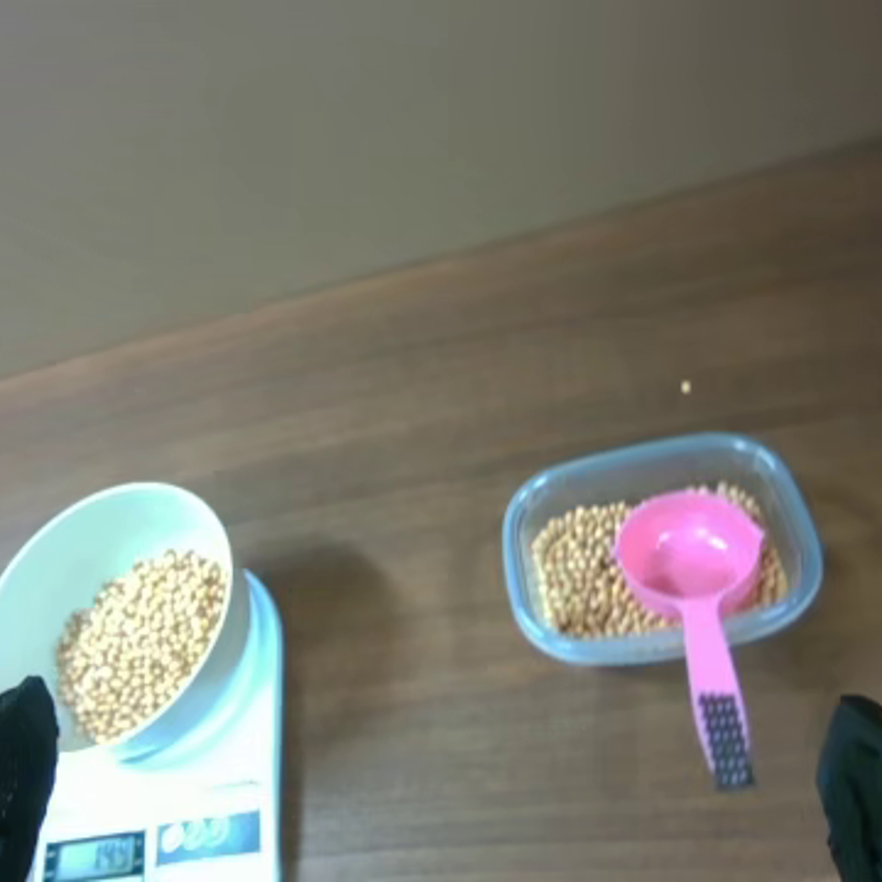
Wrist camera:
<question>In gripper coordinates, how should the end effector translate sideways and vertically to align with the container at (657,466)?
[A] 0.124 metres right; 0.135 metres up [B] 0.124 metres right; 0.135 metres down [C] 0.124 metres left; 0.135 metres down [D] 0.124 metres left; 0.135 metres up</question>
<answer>B</answer>
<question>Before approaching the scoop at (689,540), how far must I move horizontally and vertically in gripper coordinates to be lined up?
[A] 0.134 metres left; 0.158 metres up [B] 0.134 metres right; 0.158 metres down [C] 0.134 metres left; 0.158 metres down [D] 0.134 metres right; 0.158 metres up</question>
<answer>B</answer>
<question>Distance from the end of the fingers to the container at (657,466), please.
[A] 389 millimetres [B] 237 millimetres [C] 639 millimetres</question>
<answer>A</answer>
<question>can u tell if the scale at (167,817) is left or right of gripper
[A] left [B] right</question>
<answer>A</answer>
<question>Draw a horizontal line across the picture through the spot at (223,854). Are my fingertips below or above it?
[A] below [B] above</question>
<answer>B</answer>
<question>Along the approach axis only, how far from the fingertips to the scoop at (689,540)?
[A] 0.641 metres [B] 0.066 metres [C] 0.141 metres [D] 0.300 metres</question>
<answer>D</answer>
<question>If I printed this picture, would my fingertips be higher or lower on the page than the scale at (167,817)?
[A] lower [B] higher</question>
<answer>B</answer>
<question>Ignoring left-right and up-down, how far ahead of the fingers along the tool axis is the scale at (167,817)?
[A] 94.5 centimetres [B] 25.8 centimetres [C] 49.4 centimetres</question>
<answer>B</answer>
